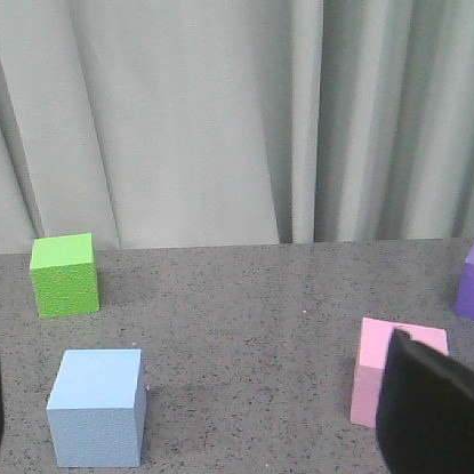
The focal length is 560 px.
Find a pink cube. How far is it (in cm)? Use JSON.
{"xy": [376, 331], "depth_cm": 44.1}
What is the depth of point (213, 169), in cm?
64.6
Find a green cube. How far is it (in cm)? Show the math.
Location: (62, 262)
Edge pixels: (59, 237), (68, 314)
Size in pixels = √((68 − 59)² + (314 − 237)²) = 78 px
Actual size ≈ 8.1 cm
Depth = focal length × actual size ÷ size in pixels = 560 × 8.1 ÷ 78 = 58.2 cm
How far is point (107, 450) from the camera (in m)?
0.402
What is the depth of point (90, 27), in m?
0.592
